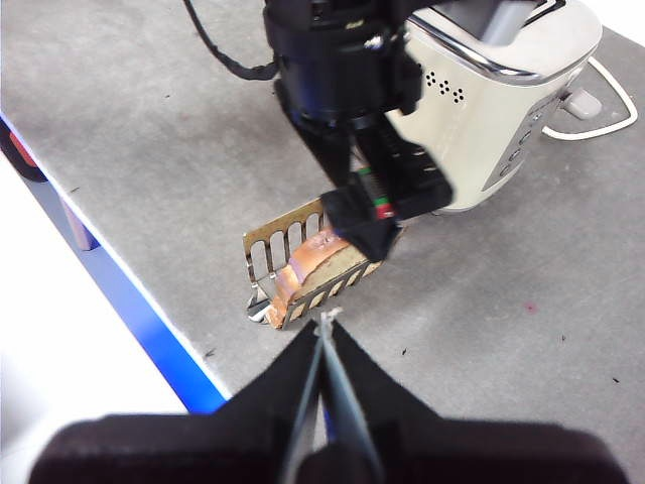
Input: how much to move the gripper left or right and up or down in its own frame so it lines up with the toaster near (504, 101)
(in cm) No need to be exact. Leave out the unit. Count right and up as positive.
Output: [+13, +5]
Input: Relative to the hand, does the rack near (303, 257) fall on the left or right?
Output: left
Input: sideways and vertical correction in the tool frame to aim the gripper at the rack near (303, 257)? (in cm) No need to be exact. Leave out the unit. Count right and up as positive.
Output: [-2, -4]
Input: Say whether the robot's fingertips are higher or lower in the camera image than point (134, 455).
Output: higher
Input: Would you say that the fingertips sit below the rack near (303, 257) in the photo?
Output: yes
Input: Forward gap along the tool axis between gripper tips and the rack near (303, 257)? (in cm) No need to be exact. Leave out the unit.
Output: 15
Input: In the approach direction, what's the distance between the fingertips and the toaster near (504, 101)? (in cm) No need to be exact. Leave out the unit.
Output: 24
